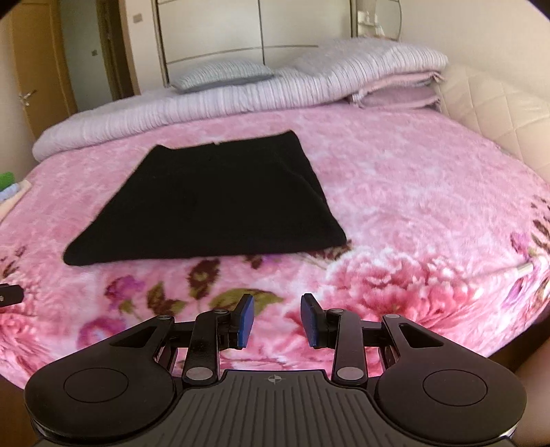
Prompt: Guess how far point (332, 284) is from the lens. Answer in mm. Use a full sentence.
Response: From the lens, point (332, 284) is about 283 mm away.

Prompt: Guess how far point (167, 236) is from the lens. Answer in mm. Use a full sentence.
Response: From the lens, point (167, 236) is about 344 mm away.

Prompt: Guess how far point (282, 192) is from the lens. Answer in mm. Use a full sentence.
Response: From the lens, point (282, 192) is about 400 mm away.

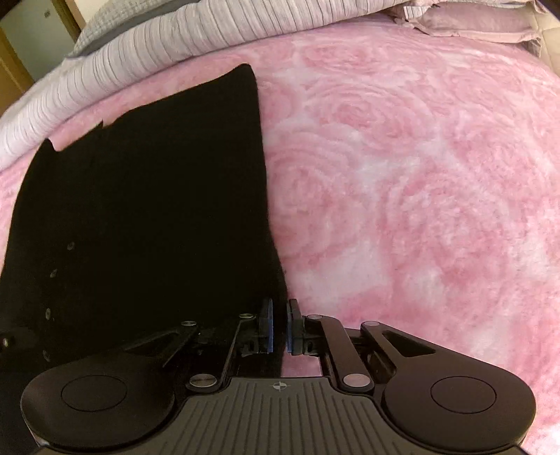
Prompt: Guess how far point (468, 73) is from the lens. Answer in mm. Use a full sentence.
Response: From the lens, point (468, 73) is about 245 mm away.

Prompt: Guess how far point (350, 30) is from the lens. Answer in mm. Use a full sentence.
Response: From the lens, point (350, 30) is about 336 mm away.

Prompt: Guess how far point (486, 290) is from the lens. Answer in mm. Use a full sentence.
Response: From the lens, point (486, 290) is about 137 mm away.

